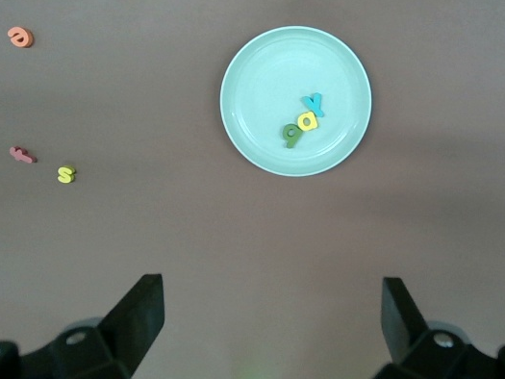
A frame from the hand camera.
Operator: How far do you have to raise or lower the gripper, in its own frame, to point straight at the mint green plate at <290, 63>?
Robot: Up: 5.3in
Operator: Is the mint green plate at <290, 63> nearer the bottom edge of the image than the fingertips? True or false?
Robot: False
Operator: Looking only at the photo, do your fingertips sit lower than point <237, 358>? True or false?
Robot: False
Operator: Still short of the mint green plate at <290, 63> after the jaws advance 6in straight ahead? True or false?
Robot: True
